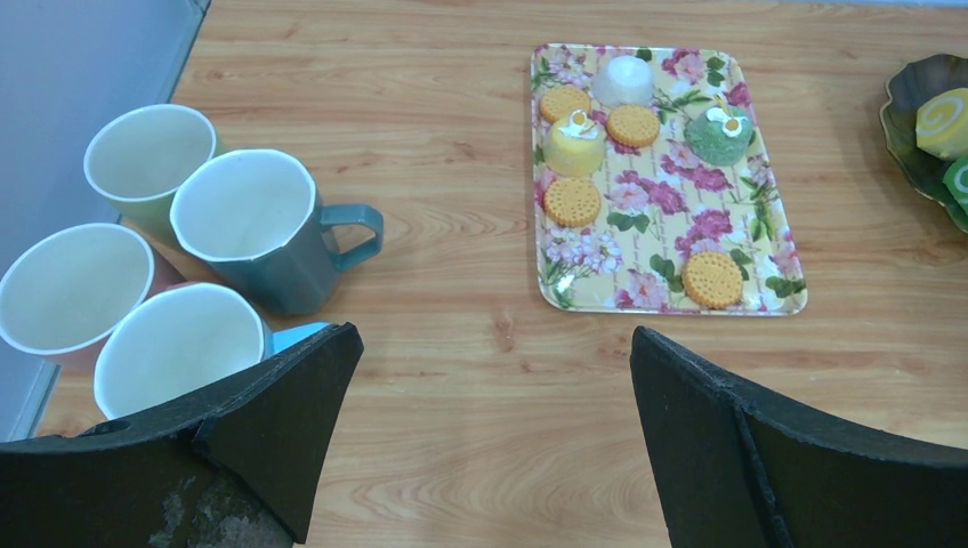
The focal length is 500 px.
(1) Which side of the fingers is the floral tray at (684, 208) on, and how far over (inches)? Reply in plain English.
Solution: Centering the tool tip on the floral tray at (684, 208) calls for a sideways translation of 7 in right.
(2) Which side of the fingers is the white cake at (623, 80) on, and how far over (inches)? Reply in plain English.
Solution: Centering the tool tip on the white cake at (623, 80) calls for a sideways translation of 5 in right.
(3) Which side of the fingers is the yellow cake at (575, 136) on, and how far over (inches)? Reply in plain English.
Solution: Centering the tool tip on the yellow cake at (575, 136) calls for a sideways translation of 3 in right.
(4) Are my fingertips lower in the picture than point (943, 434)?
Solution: No.
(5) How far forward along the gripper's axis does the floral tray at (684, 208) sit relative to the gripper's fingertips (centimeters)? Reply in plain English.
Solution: Looking down the gripper's axis, the fingertips are behind the floral tray at (684, 208) by 24 cm.
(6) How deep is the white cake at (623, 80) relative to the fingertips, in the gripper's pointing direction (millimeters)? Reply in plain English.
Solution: The gripper's remaining advance to be level with the white cake at (623, 80) is 356 mm.
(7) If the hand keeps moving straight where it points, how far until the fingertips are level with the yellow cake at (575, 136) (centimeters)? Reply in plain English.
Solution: Depth-wise, along the approach, the yellow cake at (575, 136) lies in front of the fingers by 28 cm.
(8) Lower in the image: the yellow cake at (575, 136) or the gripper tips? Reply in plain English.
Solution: The gripper tips are lower in the image.
